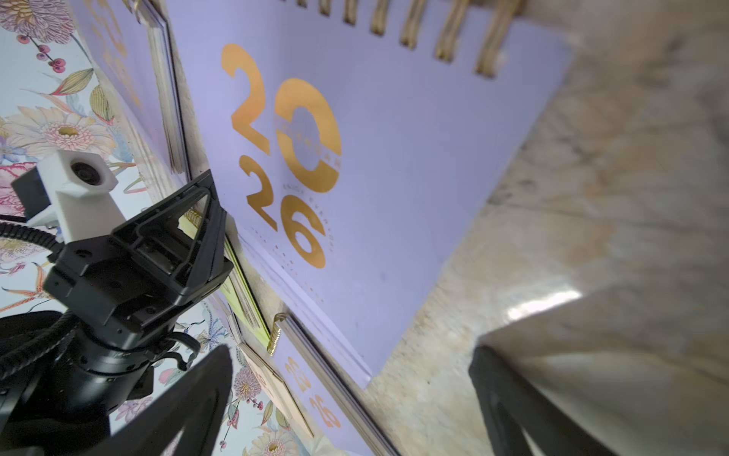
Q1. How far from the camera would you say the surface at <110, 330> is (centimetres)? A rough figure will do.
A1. It's 15 cm away.

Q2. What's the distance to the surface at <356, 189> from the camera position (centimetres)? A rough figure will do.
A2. That's 9 cm.

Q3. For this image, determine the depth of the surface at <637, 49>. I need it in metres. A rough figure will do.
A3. 0.04 m, roughly.

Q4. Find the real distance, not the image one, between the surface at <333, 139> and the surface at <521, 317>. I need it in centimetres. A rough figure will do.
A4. Somewhere around 8 cm.

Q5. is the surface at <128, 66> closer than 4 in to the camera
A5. No.

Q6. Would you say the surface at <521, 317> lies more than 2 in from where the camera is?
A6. Yes.

